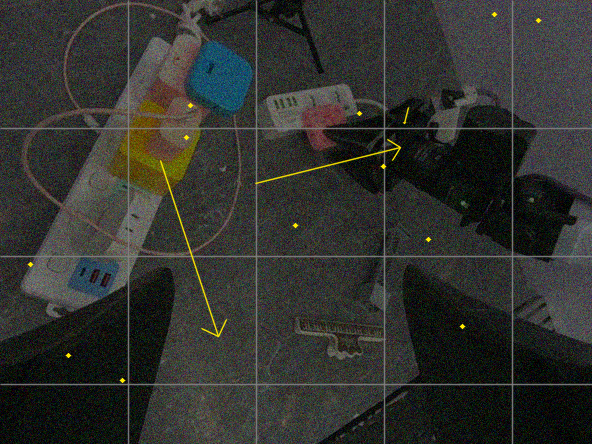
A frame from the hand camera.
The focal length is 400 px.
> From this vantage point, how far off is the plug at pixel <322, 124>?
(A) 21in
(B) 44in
A
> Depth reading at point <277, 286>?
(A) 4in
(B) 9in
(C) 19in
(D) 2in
C
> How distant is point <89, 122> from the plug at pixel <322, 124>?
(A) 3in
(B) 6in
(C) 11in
C
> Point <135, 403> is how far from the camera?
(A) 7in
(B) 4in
B
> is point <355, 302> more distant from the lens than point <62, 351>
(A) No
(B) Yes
B
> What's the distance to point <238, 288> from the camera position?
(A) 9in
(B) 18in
B
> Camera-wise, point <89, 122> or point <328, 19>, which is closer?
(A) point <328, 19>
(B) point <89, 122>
B
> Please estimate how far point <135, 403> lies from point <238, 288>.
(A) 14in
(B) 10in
A
